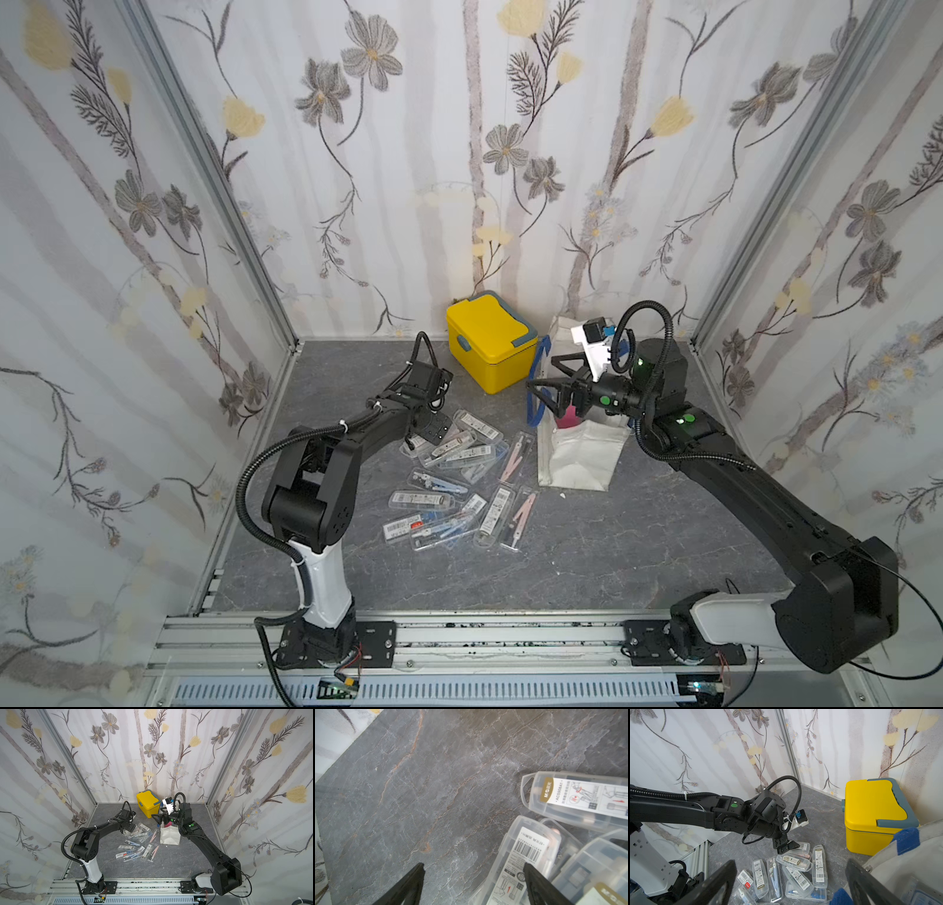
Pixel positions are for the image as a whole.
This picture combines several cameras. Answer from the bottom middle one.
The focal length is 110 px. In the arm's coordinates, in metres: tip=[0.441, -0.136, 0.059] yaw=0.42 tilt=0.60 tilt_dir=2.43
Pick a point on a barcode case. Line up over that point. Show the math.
Barcode case: pixel (530, 853)
Going straight down, the gripper lands at: (484, 850)
Error right in the picture: about 0.047 m
Error up in the picture: about 0.012 m (measured in the arm's xy plane; from this camera angle, the point appears below the landing spot)
Picture right, in the arm's axes = (cos(yaw), sin(yaw)) = (cos(0.42), sin(0.42)) = (0.913, 0.408)
Picture up, in the arm's axes = (-sin(yaw), cos(yaw)) = (-0.408, 0.913)
Move = error right * picture right + error up * picture up = 0.047 * (0.913, 0.408) + 0.012 * (-0.408, 0.913) = (0.038, 0.030) m
Goal = tip + move = (0.441, -0.136) + (0.038, 0.030) = (0.479, -0.106) m
Length of the move = sqrt(0.038^2 + 0.030^2) = 0.048 m
Already lined up (within 0.02 m)? 0.048 >= 0.02, so no
